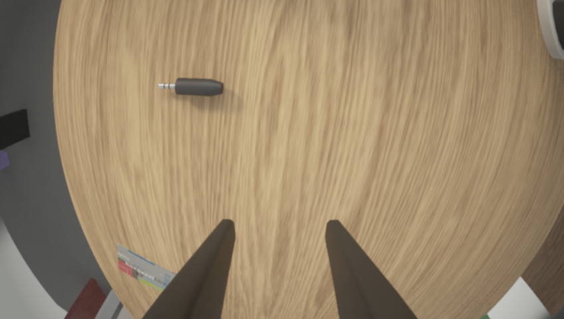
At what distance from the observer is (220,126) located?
13.0 cm

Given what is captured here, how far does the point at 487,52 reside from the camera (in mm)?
107

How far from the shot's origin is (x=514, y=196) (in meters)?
0.16

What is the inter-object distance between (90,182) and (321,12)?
23.0 centimetres

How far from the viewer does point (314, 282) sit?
18.4 cm

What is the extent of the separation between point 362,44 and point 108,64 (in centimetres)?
17.4

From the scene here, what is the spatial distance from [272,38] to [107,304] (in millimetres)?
2466

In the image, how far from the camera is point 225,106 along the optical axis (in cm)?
12.5

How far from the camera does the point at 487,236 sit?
18.1cm

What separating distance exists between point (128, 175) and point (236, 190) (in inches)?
3.54

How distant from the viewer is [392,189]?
148mm

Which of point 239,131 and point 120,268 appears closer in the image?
point 239,131

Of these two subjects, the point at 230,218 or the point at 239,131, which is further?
the point at 230,218

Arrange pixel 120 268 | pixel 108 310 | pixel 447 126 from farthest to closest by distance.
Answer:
pixel 108 310 > pixel 120 268 > pixel 447 126

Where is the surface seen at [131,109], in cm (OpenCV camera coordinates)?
(-10.5, -3.5, 12.3)

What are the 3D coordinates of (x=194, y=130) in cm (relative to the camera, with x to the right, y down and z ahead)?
(-5.6, -1.9, 13.0)

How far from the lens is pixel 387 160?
0.458 feet
